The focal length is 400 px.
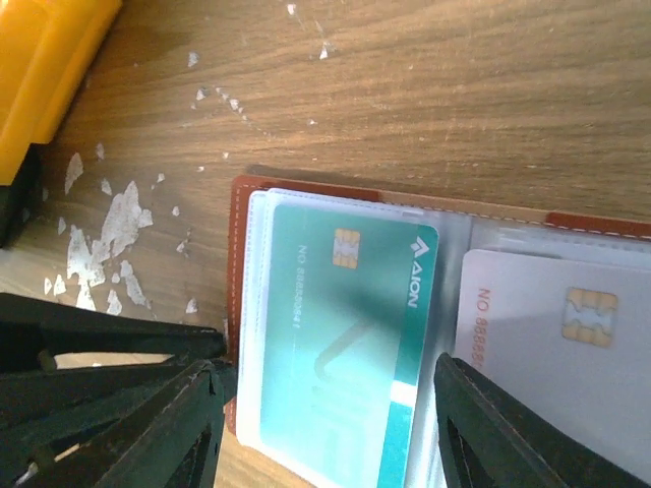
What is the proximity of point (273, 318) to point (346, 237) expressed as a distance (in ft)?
0.13

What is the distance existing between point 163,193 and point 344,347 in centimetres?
11.3

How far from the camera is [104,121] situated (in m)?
0.20

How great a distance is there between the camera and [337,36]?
12.4cm

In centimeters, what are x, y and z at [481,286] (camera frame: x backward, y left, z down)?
(-9.4, -3.6, 1.0)

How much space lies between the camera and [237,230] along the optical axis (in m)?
0.15

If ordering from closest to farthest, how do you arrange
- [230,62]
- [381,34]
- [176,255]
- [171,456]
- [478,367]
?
1. [171,456]
2. [478,367]
3. [381,34]
4. [230,62]
5. [176,255]

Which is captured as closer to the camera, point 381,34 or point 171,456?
point 171,456

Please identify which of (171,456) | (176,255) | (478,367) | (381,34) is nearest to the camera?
(171,456)

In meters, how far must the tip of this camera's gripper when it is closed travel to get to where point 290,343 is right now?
0.04

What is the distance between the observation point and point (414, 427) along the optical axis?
0.11 metres

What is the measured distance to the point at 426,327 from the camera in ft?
0.34

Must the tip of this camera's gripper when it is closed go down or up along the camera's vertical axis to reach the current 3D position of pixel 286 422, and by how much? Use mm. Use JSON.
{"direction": "down", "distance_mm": 27}

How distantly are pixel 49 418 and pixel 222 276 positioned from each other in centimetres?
7.4

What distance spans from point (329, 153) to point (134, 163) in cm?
11.1

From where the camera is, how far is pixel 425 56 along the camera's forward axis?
10.9 cm

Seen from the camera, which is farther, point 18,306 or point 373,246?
point 18,306

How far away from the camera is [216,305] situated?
0.542 ft

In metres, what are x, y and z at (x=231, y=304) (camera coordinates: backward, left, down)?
(-0.154, 0.037, 0.023)

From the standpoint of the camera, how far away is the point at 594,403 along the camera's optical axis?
8.1 centimetres

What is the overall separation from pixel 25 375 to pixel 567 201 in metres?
0.15

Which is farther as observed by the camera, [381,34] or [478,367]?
[381,34]

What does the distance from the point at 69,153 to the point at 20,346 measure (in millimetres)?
137

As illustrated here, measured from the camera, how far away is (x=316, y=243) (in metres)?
0.12

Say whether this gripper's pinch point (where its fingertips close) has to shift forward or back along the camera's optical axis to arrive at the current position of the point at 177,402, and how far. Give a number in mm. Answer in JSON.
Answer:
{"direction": "back", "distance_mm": 22}

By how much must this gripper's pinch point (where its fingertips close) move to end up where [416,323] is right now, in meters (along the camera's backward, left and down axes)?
(-0.009, -0.023, -0.012)

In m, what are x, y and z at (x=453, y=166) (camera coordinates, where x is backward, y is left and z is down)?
(-0.107, -0.034, -0.021)
